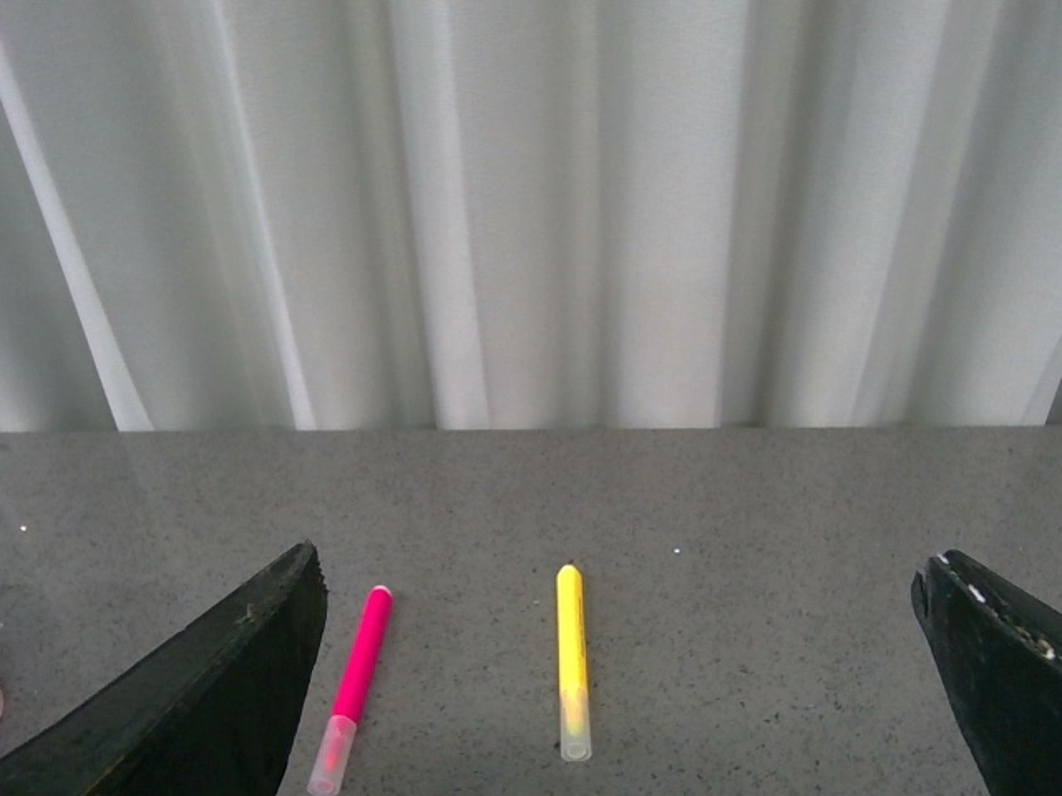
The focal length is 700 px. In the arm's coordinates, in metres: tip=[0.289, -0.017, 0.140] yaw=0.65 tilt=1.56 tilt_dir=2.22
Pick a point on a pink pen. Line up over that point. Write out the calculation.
Pink pen: at (337, 738)
Where the gripper would land: below the picture
Gap right in the picture ≈ -0.136 m
Gap up in the picture ≈ 0.141 m
Picture right, in the arm's axes = (cos(yaw), sin(yaw)) = (cos(0.65), sin(0.65)) = (0.796, 0.605)
Picture up, in the arm's axes = (-sin(yaw), cos(yaw)) = (-0.605, 0.796)
Move = gap right * picture right + gap up * picture up = -0.136 * (0.796, 0.605) + 0.141 * (-0.605, 0.796) = (-0.194, 0.030) m
Target = tip + move = (0.289, -0.017) + (-0.194, 0.030) = (0.095, 0.013) m
Distance to move = sqrt((-0.194)^2 + 0.030^2) = 0.196 m
Lined up before moving (within 0.02 m)? 0.196 >= 0.02, so no
